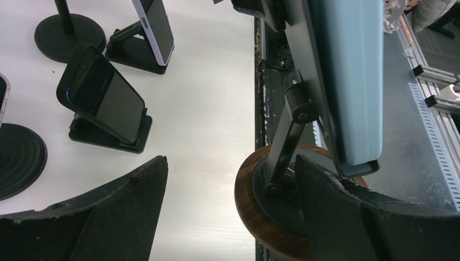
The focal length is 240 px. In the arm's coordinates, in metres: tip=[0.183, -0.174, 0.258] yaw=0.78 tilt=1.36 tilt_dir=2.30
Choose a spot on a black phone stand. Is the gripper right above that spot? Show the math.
Black phone stand: pixel (128, 51)
Where the gripper would land: (230, 160)
Error right in the image ≈ -0.151 m
Error up in the image ≈ 0.295 m
Image right, in the arm's axes = (cos(yaw), sin(yaw)) = (cos(0.78), sin(0.78)) = (0.711, 0.703)
Image up, in the arm's axes = (-sin(yaw), cos(yaw)) = (-0.703, 0.711)
Move = error right * image right + error up * image up = -0.151 * (0.711, 0.703) + 0.295 * (-0.703, 0.711) = (-0.315, 0.104) m
New position = tip + move = (0.183, -0.174) + (-0.315, 0.104) = (-0.132, -0.070) m
Length of the move = sqrt((-0.315)^2 + 0.104^2) = 0.332 m
Lined up (within 0.02 m)? 0.332 >= 0.02, so no
